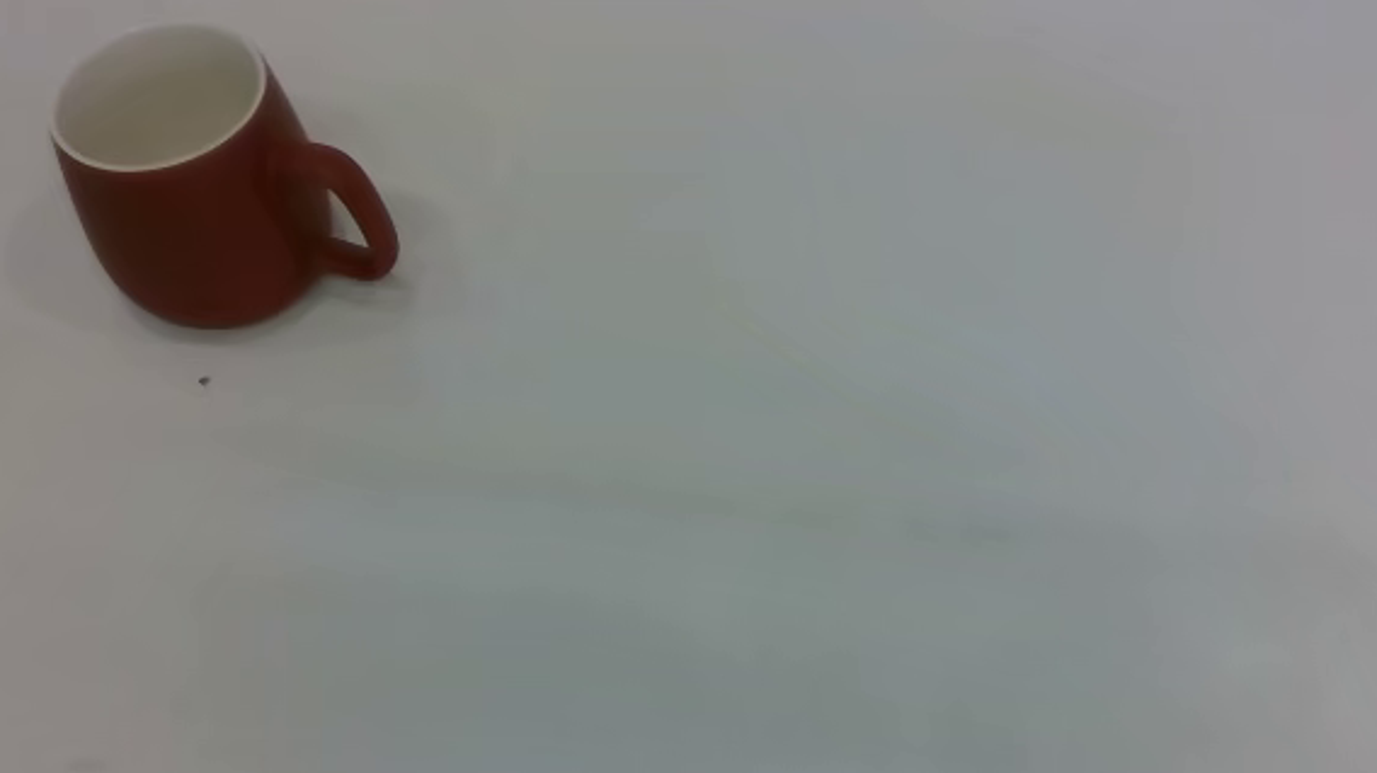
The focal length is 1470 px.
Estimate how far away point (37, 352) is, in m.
0.604
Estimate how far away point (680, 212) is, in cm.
63.0
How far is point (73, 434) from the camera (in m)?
0.583
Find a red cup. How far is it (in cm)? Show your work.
Pixel: (197, 178)
Opposite edges: (80, 220), (305, 136)
Span in pixels = sqrt((305 - 80)**2 + (220 - 136)**2) = 240 px
True span ~ 9.2 cm
Distance = focal length * true span / span in pixels = 1470 * 9.2 / 240 = 56.3 cm
